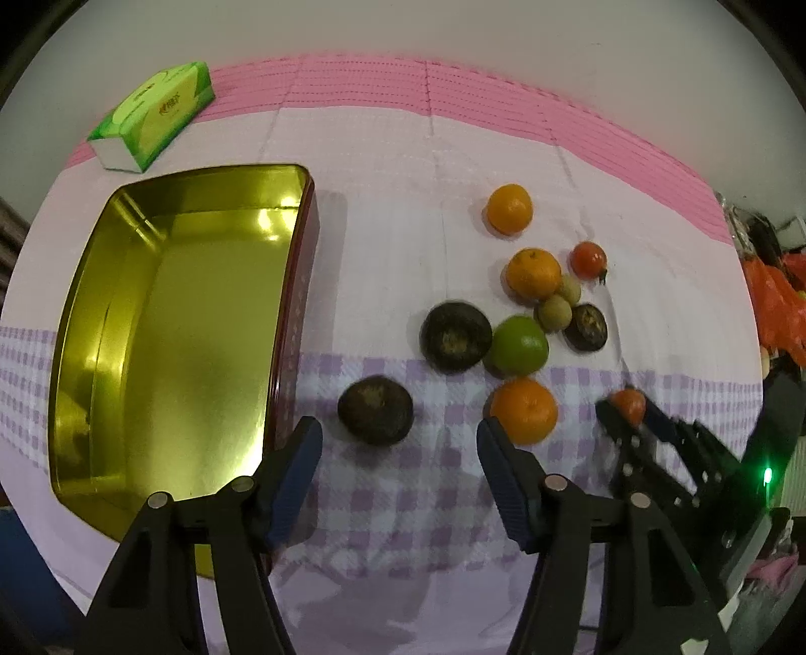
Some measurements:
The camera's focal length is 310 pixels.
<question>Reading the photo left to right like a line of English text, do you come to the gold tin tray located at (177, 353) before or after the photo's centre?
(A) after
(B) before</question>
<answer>B</answer>
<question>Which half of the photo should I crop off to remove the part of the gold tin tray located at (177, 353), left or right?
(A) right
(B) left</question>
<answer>B</answer>
